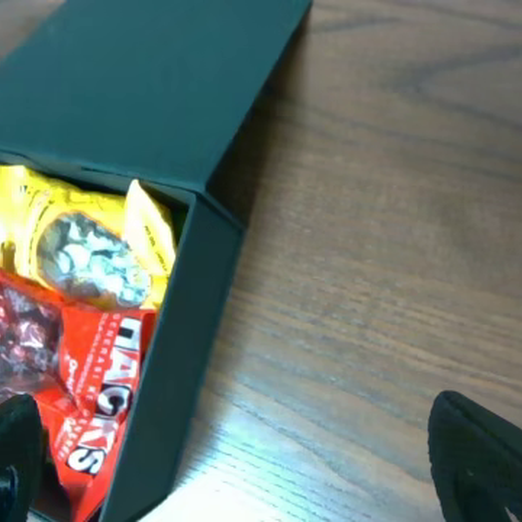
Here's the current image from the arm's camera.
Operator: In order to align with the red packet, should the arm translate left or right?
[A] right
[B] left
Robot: B
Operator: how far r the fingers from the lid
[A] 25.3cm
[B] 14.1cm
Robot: A
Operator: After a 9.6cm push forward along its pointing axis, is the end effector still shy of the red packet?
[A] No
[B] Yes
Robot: B
